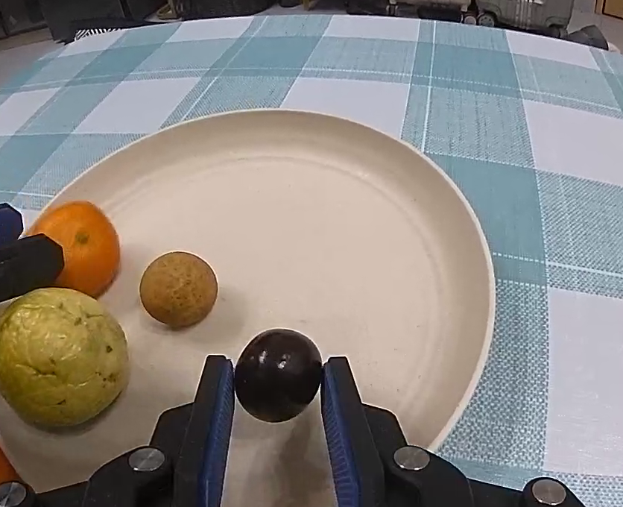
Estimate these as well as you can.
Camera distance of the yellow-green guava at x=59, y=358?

Around 130 mm.

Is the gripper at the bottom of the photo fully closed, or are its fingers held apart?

Partly open, closed around an object

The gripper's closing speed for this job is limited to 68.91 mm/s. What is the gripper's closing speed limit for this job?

The closing speed limit is 68.91 mm/s.

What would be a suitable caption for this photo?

A gripper holds a dark, shiny round fruit over a cream plate on a checked tablecloth.

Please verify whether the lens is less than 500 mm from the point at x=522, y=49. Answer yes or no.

Yes.

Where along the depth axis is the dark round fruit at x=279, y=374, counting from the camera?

Around 121 mm.

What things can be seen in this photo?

A cream plate with several round fruits, black and blue gripper parts, and a teal and white checked tablecloth are in view.

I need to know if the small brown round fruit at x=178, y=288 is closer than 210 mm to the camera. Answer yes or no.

Yes.

